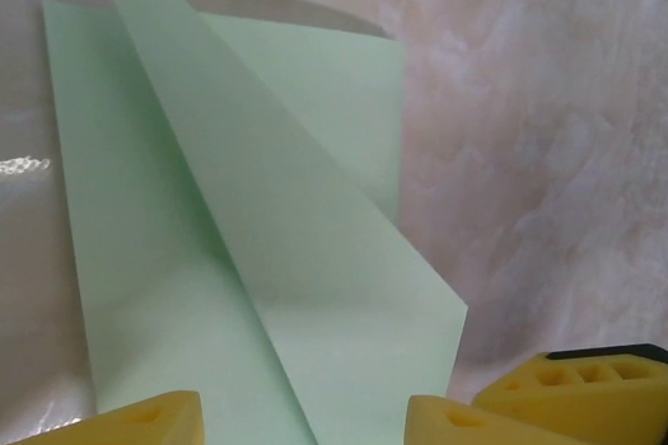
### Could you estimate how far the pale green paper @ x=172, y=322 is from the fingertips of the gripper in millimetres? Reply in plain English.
Right now, the pale green paper @ x=172, y=322 is 39 millimeters from the gripper tips.

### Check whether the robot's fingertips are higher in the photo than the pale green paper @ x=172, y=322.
No.

